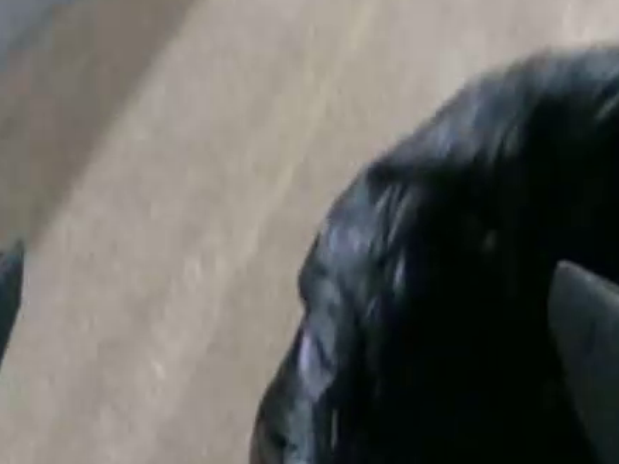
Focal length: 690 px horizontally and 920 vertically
Q1. How far away does the spot at (291, 72) sit from the point where this was shot? (in mm) Digits only.
A1. 631

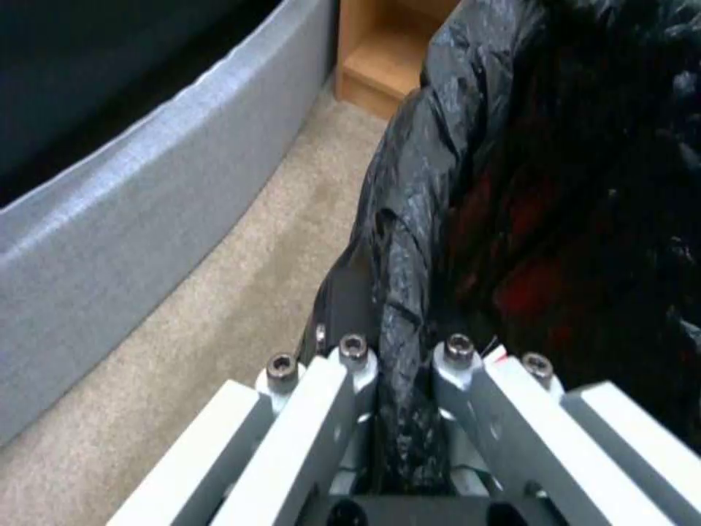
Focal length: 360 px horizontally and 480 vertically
Q2. How far away does the spot at (304, 272) sit from the point where this was shot? (in mm) Digits only.
A2. 569

